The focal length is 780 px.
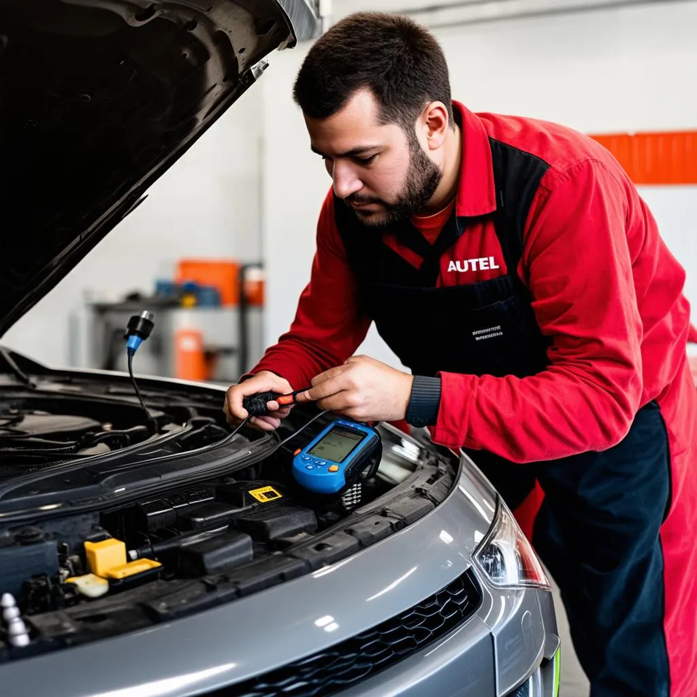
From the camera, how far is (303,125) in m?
4.18

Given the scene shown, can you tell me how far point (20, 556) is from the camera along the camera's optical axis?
0.89 meters

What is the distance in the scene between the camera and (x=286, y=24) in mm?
1146

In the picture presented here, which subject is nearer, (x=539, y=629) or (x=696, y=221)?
(x=539, y=629)

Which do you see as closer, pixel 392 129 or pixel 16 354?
pixel 392 129

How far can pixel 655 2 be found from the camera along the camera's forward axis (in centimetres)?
357

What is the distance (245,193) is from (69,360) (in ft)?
6.98

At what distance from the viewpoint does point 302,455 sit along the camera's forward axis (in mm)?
1269

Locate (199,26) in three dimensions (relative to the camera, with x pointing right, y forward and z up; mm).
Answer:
(-216, 1129, 467)

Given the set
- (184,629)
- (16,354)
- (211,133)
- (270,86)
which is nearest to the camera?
(184,629)

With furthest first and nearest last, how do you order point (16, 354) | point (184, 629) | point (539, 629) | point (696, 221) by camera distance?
point (696, 221), point (16, 354), point (539, 629), point (184, 629)

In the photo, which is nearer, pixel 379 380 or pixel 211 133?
pixel 379 380

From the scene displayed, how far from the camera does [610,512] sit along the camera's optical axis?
1449 millimetres

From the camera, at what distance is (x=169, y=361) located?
5598 mm

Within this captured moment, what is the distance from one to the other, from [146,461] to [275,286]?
3.25 meters

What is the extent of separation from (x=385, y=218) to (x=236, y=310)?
4.88 metres

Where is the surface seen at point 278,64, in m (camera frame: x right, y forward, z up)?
(-0.38, 4.28, 1.56)

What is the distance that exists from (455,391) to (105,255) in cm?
507

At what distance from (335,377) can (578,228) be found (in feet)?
1.52

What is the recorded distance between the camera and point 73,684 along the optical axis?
0.75m

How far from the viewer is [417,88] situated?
4.18ft

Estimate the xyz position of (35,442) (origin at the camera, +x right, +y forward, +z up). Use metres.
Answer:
(-0.60, 1.49, -0.18)

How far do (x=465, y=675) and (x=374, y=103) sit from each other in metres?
0.84
